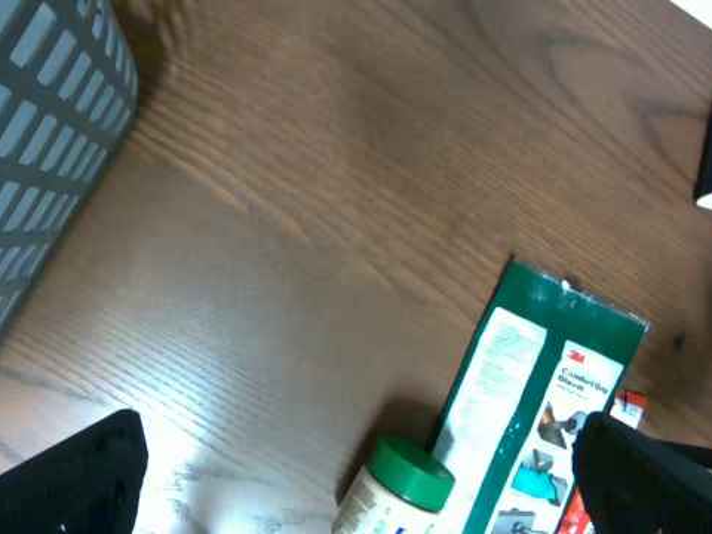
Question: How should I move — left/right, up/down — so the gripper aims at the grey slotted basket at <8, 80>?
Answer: 14 centimeters to the left / 6 centimeters up

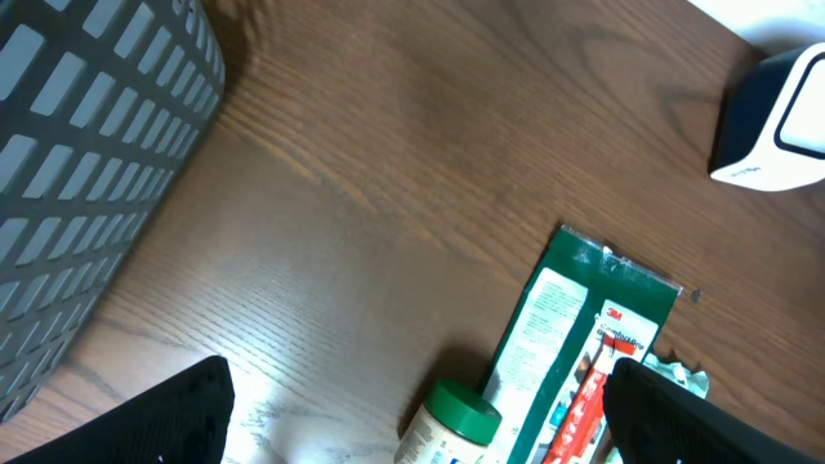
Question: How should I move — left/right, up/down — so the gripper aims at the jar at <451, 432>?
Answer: 3 centimeters to the right / 22 centimeters down

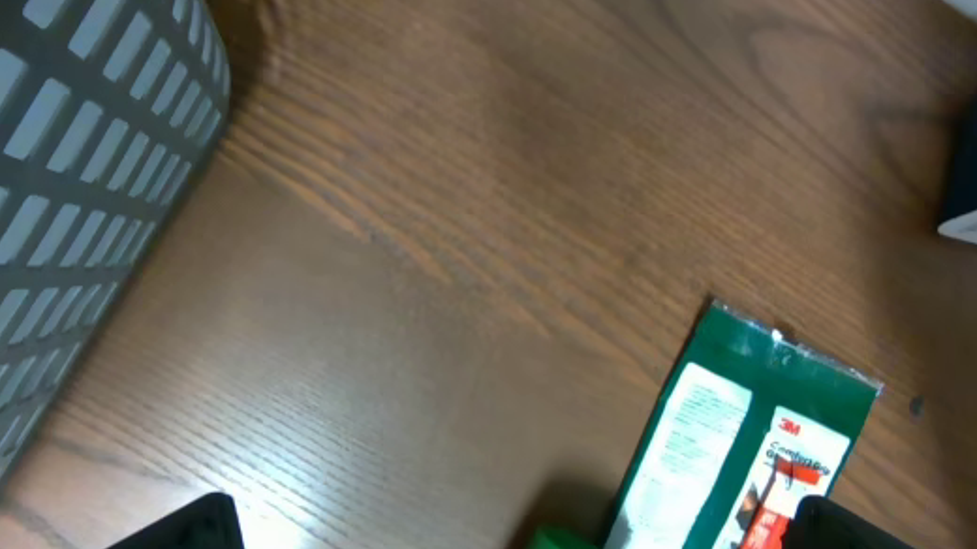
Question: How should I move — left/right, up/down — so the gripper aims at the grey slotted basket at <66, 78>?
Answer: 14 centimeters to the left / 6 centimeters up

